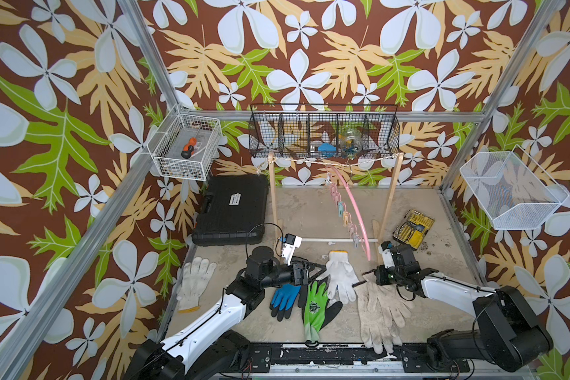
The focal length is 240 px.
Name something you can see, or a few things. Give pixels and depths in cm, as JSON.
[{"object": "dirty white glove", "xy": [390, 300], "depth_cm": 86.3}, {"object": "pink clip hanger", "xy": [365, 244], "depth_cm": 72.3}, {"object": "yellow drill bit box", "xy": [411, 230], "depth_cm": 103.3}, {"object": "blue object in basket", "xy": [328, 151], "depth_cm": 95.6}, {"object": "black wire basket", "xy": [311, 131], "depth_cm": 99.1}, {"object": "white wire basket", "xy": [186, 145], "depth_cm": 82.7}]
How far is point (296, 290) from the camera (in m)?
0.855
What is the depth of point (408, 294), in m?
0.889
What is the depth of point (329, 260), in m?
0.966
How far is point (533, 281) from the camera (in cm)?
74.8
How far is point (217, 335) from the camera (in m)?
0.517
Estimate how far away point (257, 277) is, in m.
0.616
